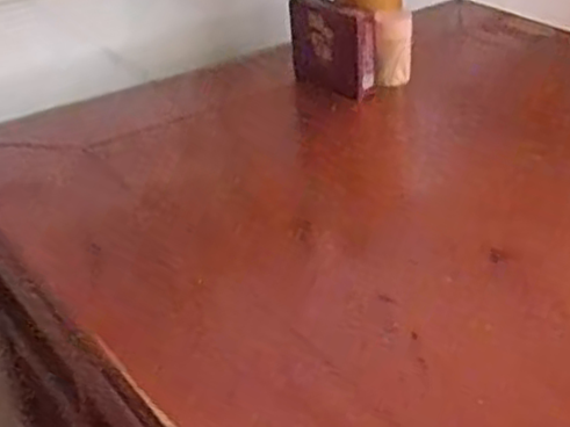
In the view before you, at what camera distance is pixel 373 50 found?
93.5cm

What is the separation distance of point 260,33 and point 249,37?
1.8cm

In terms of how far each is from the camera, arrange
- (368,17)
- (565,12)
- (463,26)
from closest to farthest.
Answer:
(368,17) → (463,26) → (565,12)

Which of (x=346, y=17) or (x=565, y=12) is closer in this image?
(x=346, y=17)

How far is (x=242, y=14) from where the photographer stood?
3.875ft

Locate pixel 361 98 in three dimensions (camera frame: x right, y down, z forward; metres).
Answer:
(0.090, -0.135, 0.957)

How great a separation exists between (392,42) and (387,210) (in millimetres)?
196

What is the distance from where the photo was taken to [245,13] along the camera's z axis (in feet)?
3.880

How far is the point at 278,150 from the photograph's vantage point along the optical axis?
0.973 m

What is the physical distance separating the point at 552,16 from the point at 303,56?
77.0 cm

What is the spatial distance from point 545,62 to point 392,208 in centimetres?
42.9

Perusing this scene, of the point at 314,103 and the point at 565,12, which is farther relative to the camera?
the point at 565,12

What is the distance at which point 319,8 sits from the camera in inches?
37.54

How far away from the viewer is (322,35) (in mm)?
957

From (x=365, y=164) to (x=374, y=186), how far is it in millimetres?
28

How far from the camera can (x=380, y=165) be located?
3.178 feet

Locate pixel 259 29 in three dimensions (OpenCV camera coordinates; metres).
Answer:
(-0.037, -0.269, 1.204)

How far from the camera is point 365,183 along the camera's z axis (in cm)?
95.8

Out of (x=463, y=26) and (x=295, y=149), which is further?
(x=463, y=26)

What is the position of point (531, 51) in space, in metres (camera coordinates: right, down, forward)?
(0.367, -0.242, 1.206)

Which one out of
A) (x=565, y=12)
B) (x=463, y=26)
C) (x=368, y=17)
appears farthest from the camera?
(x=565, y=12)

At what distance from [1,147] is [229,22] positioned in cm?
42.6

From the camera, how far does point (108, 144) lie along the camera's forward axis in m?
0.915
